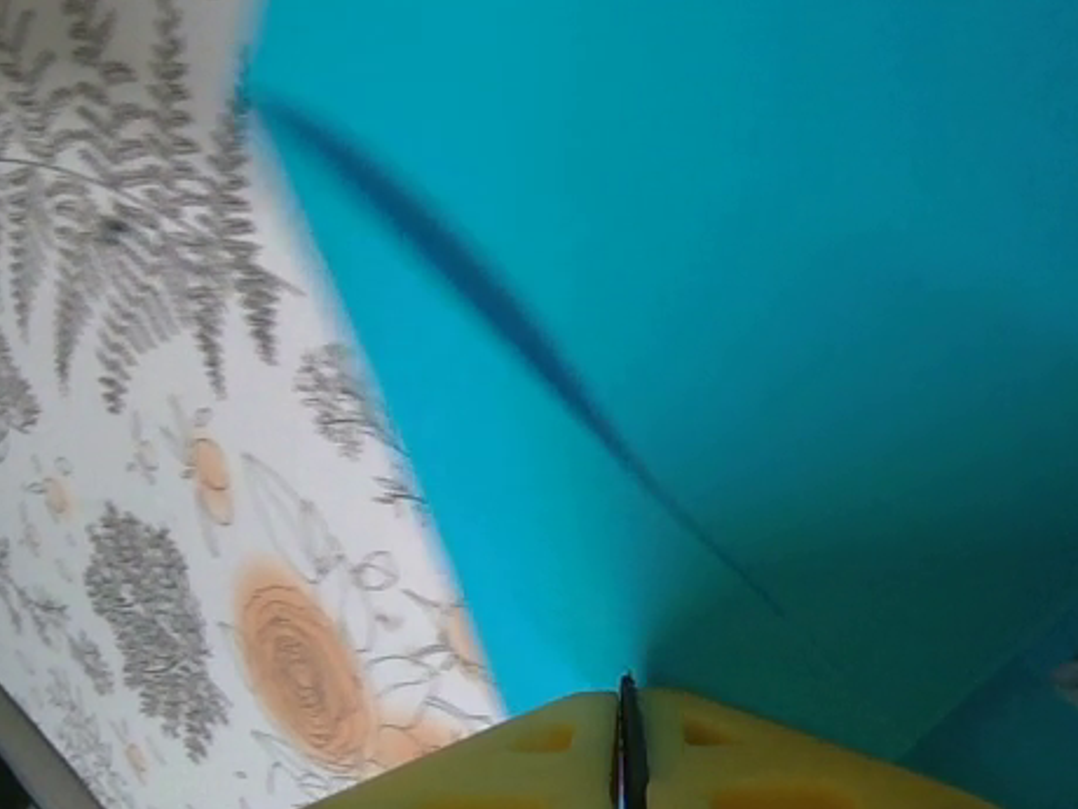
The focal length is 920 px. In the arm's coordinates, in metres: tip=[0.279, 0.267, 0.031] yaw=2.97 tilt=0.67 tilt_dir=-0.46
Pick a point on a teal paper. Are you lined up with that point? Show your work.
Teal paper: pixel (835, 216)
Spot straight below the gripper: (727, 644)
Gap right in the picture ~ 0.017 m
Gap up in the picture ~ 0.052 m
Picture right, in the arm's axes = (cos(yaw), sin(yaw)) = (cos(2.97), sin(2.97)) = (-0.985, 0.171)
Picture up, in the arm's axes = (-sin(yaw), cos(yaw)) = (-0.171, -0.985)
Move = gap right * picture right + gap up * picture up = 0.017 * (-0.985, 0.171) + 0.052 * (-0.171, -0.985) = (-0.026, -0.048) m
Target = tip + move = (0.279, 0.267) + (-0.026, -0.048) = (0.253, 0.219) m
Distance to move = sqrt((-0.026)**2 + (-0.048)**2) = 0.055 m
Lined up (within 0.02 m)? 0.055 >= 0.02, so no
